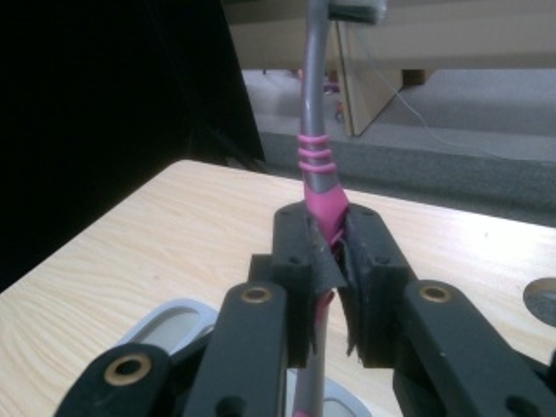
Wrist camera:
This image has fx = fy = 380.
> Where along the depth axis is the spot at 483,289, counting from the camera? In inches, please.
12.2 inches or so.
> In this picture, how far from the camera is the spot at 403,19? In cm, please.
Its depth is about 137.4 centimeters.
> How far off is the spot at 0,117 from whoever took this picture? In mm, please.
787 millimeters from the camera.
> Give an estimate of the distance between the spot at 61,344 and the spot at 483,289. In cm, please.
Just about 40.3 centimeters.
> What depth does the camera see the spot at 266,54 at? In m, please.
The camera is 1.796 meters from the spot at 266,54.
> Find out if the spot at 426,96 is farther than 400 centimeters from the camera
No.
